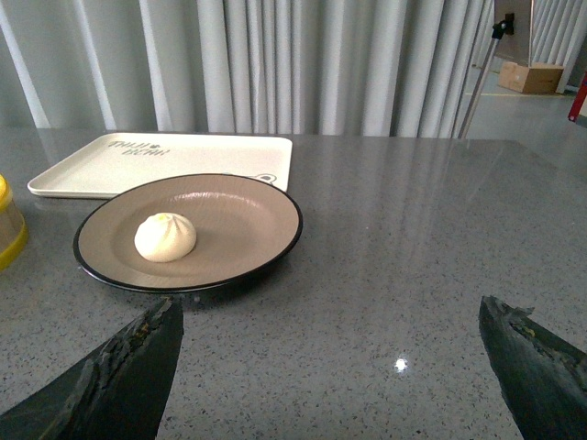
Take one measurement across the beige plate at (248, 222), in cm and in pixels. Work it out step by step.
Actual span ≈ 21.8 cm
Edge pixels: (75, 254), (300, 211)
Apparent span = √((300 - 75)² + (254 - 211)²) = 229 px
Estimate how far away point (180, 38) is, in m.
0.725
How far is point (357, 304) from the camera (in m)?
0.344
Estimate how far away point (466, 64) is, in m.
0.716
